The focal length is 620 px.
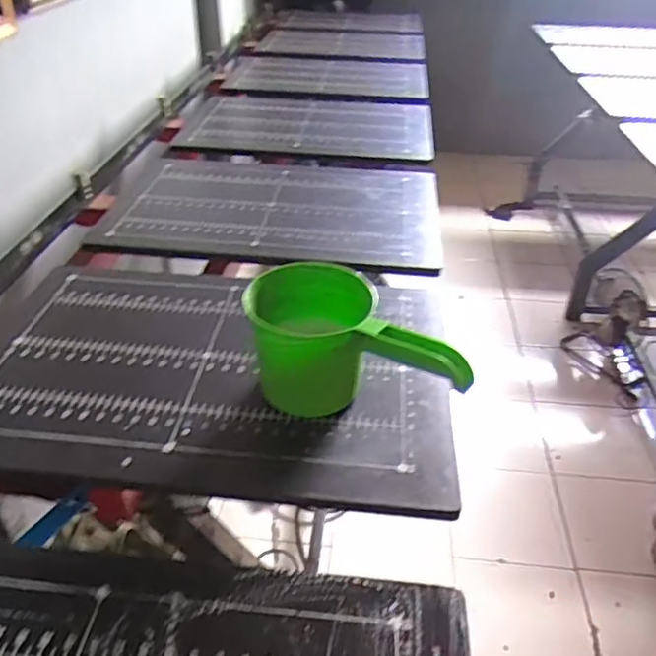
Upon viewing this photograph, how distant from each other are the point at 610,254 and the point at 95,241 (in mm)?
1982

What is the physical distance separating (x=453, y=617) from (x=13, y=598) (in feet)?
1.22

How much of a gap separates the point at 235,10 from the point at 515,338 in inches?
71.76

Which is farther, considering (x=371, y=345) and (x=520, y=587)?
(x=520, y=587)

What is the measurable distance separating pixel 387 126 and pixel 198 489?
121.3 centimetres

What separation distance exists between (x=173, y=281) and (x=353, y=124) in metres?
0.86

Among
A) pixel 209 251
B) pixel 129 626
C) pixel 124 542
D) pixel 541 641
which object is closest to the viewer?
pixel 129 626

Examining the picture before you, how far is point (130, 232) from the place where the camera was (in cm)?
109.6

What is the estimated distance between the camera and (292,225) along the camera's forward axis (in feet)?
3.65

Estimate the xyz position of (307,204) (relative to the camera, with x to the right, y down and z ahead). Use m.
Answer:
(-0.039, -0.241, 1.205)

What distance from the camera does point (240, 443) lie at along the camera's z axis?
26.40 inches

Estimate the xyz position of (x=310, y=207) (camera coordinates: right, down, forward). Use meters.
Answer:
(-0.033, -0.233, 1.194)

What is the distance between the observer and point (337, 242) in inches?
42.14

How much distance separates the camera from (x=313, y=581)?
1.782 feet

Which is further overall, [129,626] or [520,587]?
[520,587]

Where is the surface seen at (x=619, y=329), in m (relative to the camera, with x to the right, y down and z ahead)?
(1.135, 0.006, 2.405)

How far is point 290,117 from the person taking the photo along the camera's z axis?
1640 millimetres

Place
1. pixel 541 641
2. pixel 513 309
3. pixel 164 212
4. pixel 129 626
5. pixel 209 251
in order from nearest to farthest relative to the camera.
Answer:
pixel 129 626, pixel 209 251, pixel 164 212, pixel 541 641, pixel 513 309

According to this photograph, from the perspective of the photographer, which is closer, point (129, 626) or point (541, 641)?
point (129, 626)

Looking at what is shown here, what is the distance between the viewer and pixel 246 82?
207.9 centimetres

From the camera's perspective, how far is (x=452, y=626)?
0.51 m

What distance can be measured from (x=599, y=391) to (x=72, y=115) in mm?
1907

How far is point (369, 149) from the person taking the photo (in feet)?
4.76
